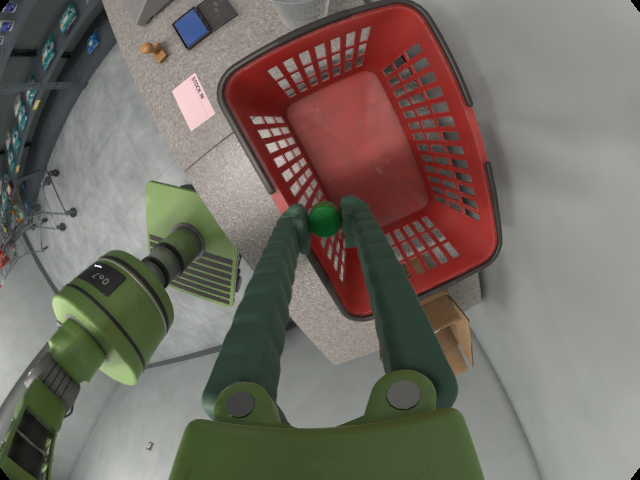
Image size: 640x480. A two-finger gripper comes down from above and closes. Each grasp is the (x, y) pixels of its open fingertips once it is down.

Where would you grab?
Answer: [[143, 60], [160, 38]]

